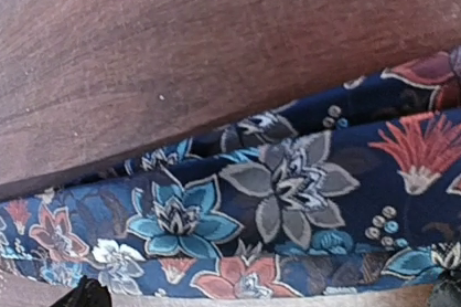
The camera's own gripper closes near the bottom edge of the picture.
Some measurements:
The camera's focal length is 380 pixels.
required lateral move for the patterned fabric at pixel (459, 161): Right.
